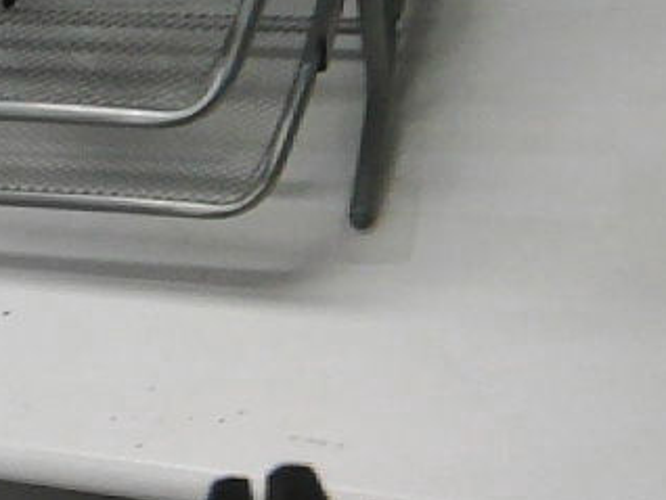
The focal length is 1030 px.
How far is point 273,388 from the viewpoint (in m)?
0.386

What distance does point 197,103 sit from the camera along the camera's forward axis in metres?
0.325

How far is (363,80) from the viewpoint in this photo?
0.457 metres

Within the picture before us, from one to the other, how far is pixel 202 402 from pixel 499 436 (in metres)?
0.110

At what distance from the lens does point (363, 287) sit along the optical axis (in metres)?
0.403

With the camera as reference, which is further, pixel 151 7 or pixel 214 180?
pixel 151 7

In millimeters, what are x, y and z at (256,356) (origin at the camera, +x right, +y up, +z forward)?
(-29, -41, 394)

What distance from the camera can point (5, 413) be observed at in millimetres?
399

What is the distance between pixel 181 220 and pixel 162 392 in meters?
0.079

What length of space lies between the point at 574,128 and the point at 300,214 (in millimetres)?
115

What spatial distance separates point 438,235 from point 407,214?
0.016m

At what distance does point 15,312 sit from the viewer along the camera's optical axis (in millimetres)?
424

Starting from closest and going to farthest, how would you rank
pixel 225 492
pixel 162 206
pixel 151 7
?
pixel 225 492
pixel 162 206
pixel 151 7

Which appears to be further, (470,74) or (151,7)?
(151,7)

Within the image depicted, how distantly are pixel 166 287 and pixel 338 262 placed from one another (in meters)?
0.071

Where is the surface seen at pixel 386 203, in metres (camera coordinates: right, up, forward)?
(0.021, 0.019, 0.422)

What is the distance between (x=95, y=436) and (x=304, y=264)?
106 millimetres

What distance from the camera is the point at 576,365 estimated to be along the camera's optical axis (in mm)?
372

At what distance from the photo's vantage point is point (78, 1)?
50.0 centimetres

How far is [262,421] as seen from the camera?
38.0 centimetres

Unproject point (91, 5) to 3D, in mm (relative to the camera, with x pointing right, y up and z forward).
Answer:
(-118, 119, 497)

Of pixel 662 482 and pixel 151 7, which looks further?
pixel 151 7

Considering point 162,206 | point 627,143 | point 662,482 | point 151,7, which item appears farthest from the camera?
point 151,7
